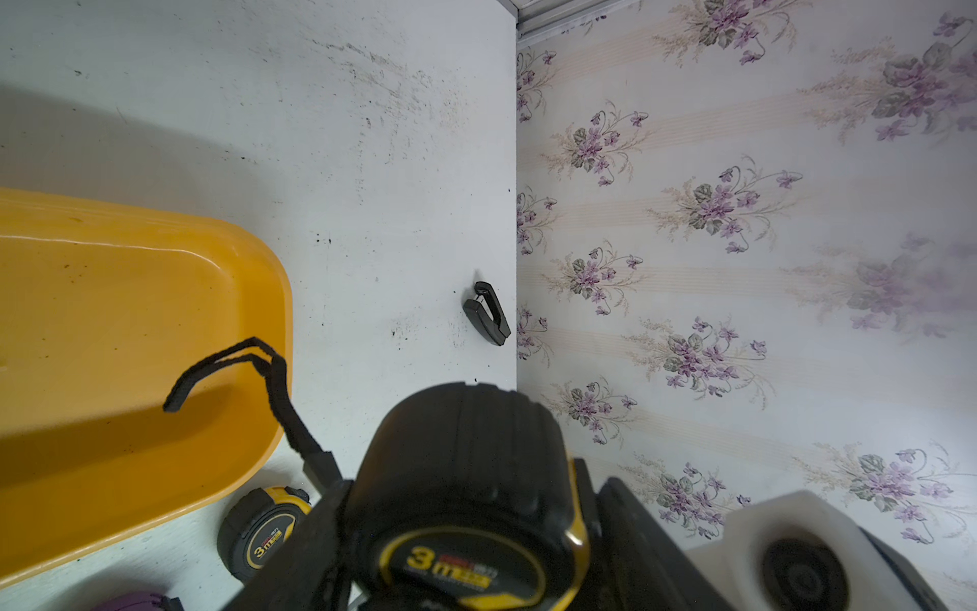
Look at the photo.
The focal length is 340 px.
Input: Gripper needs to go left or right to reach the black-and-yellow tape measure near (266,514)?
Output: I'd say left.
Input: how far till the fingertips are even with the black-and-yellow tape measure near (266,514)
Output: 4.3 in ahead.
Input: What vertical jog, in the gripper frame, puts the fingertips in line with the black-and-yellow tape measure near (266,514)?
Output: Shift 6.9 in down to line up.
